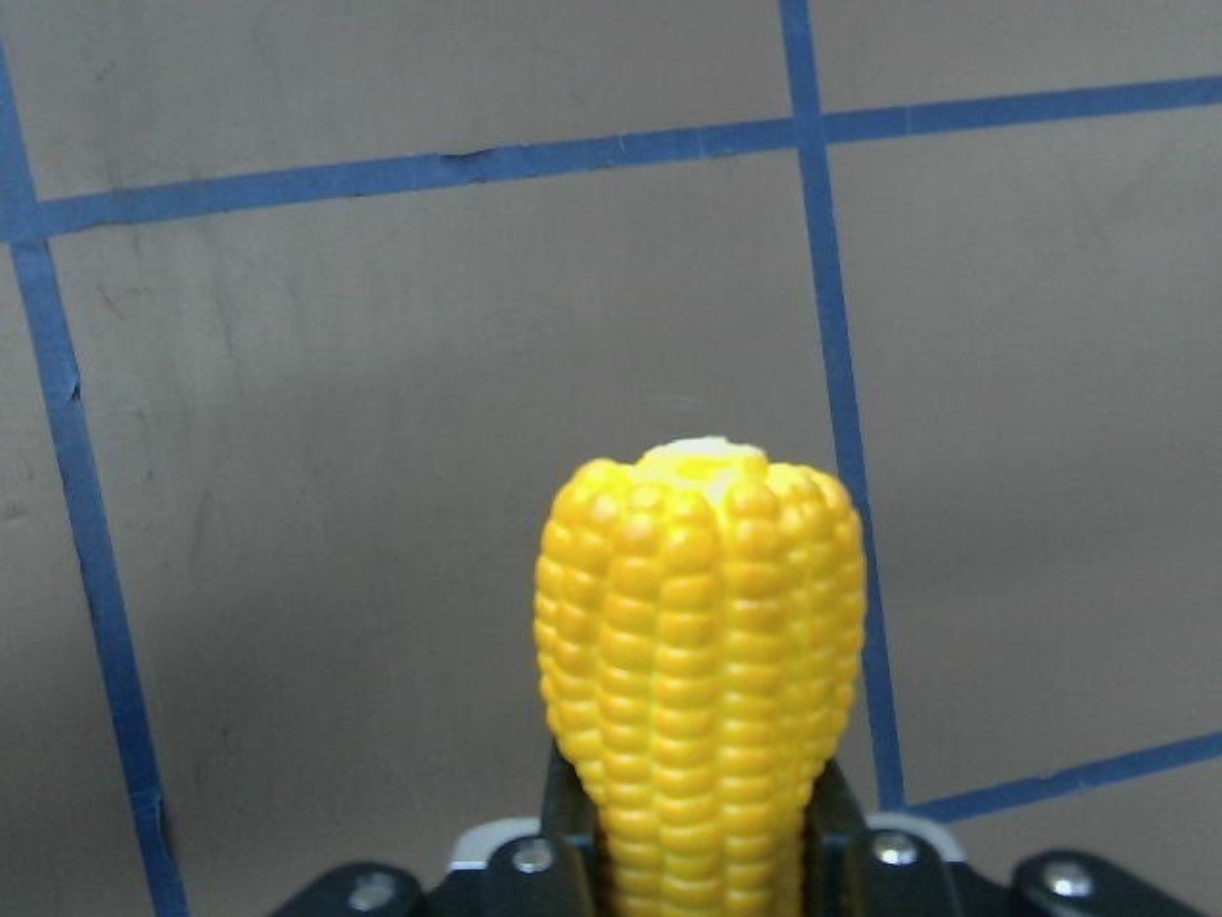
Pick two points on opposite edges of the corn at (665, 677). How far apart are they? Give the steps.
Real span ≈ 4.5 cm
Edge pixels: (543, 677), (854, 677)
Span in pixels = 854 − 543 = 311 px
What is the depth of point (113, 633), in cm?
26.6
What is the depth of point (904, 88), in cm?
29.3
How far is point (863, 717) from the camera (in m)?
0.31
